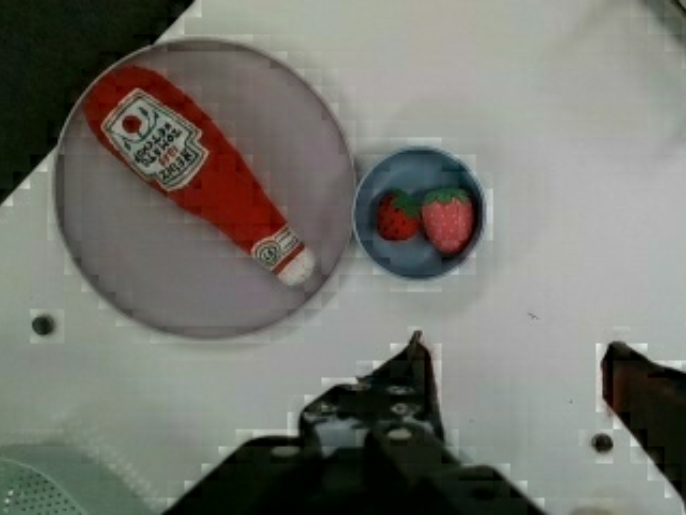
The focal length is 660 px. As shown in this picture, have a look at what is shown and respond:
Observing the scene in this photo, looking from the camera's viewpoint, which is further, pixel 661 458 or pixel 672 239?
pixel 672 239

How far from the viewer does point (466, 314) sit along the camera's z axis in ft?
1.930

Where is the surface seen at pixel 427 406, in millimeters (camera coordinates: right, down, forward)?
(16, 29, 127)

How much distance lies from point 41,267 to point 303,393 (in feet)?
0.845

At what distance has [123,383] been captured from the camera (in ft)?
1.981

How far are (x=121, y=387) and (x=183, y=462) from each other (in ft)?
0.283

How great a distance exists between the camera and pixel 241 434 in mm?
598

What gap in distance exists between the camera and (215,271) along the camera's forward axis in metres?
0.592

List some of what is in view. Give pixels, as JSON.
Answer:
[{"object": "red ketchup bottle", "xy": [194, 170]}]

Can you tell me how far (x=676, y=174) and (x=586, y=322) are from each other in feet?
0.516

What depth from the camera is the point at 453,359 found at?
0.589 m

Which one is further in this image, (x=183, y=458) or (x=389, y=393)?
(x=183, y=458)

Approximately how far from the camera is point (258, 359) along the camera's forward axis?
597mm

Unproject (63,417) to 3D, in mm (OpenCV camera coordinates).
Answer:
(-245, 140, 606)

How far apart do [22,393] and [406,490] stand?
60.0 cm

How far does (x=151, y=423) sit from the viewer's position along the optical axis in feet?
1.971

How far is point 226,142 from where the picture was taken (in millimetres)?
562
